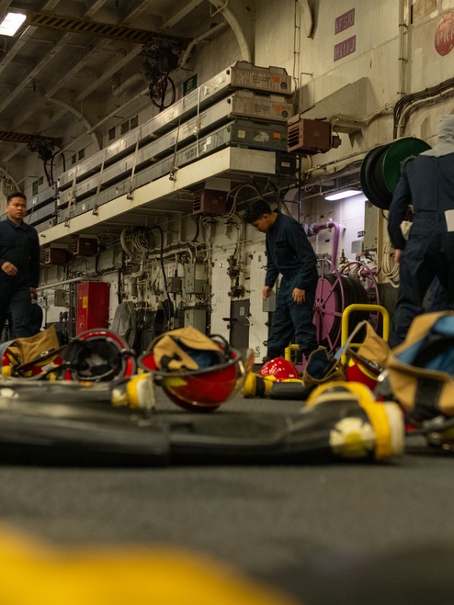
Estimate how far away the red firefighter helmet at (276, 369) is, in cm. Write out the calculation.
Opposite edges: (258, 372), (296, 367)
Physical span: about 24.2 cm
Span in the image = sqrt((296 - 258)^2 + (372 - 367)^2) = 38 px
Focal length: about 810 px
Depth = focal length * physical span / span in the image = 810 * 24.2 / 38 = 515.8 cm
